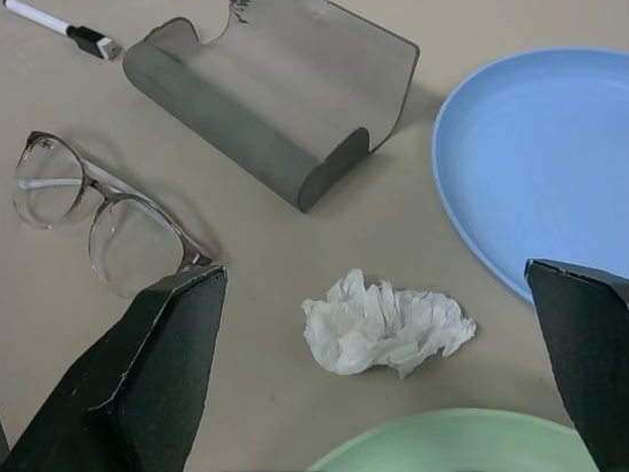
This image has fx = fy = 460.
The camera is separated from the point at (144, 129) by 26.3 centimetres.
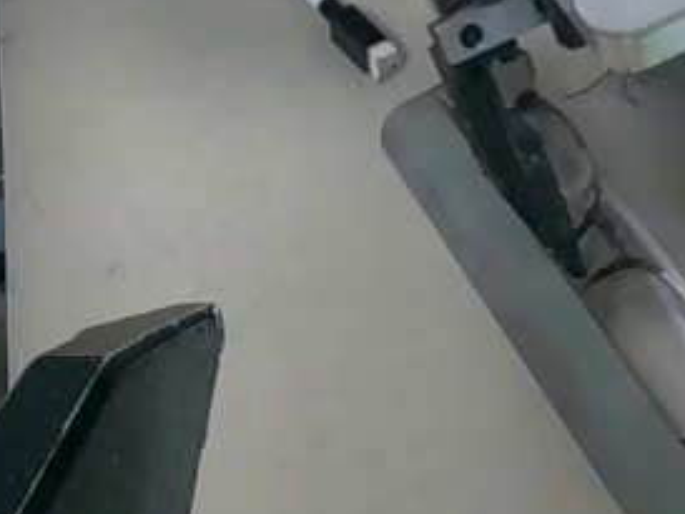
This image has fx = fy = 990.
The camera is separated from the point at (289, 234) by 31.0 centimetres.
